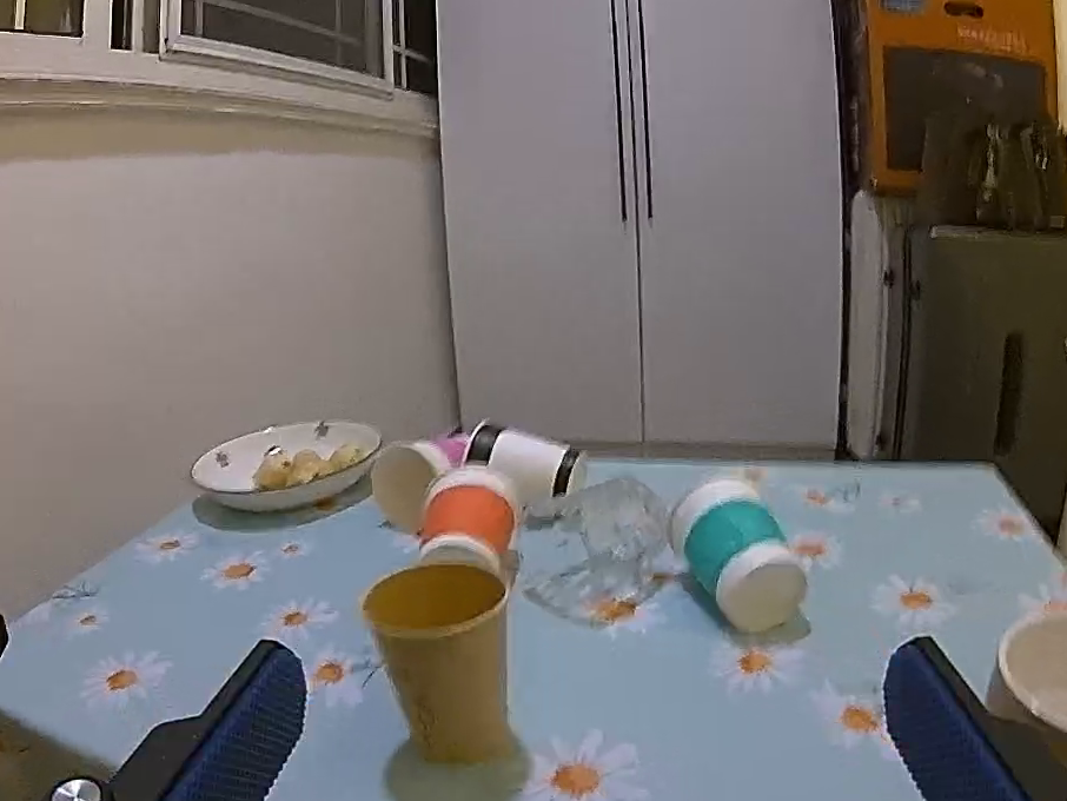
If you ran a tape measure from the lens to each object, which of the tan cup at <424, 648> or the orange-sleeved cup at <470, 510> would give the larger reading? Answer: the orange-sleeved cup
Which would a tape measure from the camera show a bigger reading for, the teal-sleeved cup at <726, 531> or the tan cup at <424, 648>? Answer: the teal-sleeved cup
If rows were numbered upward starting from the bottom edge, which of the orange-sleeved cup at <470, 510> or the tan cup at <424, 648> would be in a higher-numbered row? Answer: the orange-sleeved cup
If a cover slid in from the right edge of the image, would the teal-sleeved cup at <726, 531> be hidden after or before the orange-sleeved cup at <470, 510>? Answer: before
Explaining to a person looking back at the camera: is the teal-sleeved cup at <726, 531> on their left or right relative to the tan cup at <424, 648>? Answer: left
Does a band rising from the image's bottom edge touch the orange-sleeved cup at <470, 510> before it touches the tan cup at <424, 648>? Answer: no
